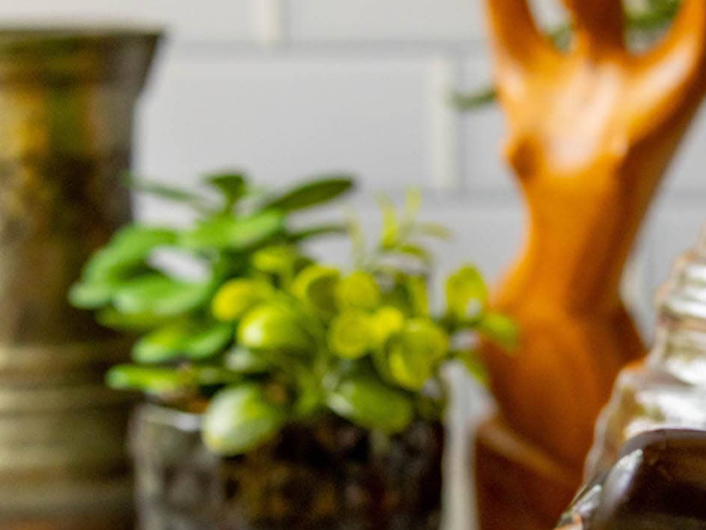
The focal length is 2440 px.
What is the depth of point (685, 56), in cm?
67.5
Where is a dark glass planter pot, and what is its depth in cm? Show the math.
Location: (290, 495)
Edge pixels: (136, 487), (441, 501)
Apparent span = sqrt((441 - 136)^2 + (501 - 487)^2) = 305 px
True span ≈ 8.4 cm
Distance from the camera = focal length * true span / apparent span = 2440 * 8.4 / 305 = 67.2 cm
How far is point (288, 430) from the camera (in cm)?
66.0
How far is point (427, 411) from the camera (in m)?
0.681
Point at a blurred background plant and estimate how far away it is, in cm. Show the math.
Location: (284, 310)
Edge pixels: (74, 286), (510, 339)
Apparent span = sqrt((510 - 74)^2 + (339 - 286)^2) = 439 px
True span ≈ 12.2 cm
Distance from the camera = focal length * true span / apparent span = 2440 * 12.2 / 439 = 67.8 cm
